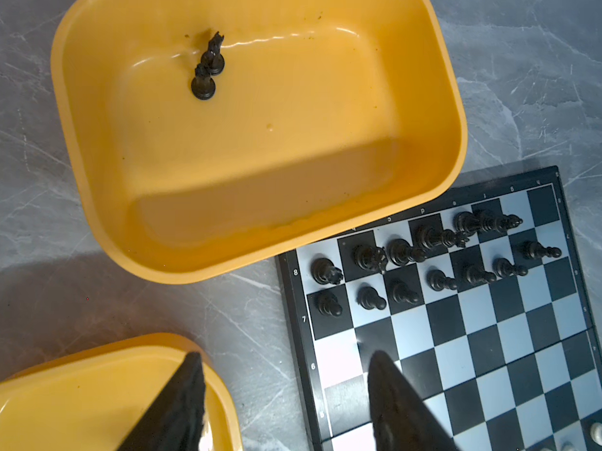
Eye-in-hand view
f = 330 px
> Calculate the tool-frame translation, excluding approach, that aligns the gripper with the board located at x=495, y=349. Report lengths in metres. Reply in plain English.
The in-plane displacement from the gripper axis to the board located at x=495, y=349 amounts to 0.175 m to the right and 0.150 m down.
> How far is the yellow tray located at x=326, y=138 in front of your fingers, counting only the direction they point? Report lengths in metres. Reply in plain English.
Around 0.196 m forward.
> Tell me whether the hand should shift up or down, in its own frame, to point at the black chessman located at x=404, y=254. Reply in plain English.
It's down in the gripper's frame.
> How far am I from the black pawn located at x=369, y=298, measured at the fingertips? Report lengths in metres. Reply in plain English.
Close to 0.161 m.
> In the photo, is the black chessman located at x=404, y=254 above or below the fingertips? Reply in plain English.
In the photo, the black chessman located at x=404, y=254 is above the fingertips.
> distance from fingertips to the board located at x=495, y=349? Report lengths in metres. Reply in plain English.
0.261 m from the fingertips.
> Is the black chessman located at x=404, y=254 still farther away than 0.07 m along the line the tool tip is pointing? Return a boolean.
True
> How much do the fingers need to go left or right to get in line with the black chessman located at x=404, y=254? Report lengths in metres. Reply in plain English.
About 0.090 m to the right.
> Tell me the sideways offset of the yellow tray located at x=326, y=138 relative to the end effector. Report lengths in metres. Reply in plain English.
It comes to 0.034 m to the right.
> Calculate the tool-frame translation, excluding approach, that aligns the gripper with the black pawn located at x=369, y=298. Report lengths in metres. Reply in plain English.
Move the gripper 0.061 m to the right and 0.091 m down.
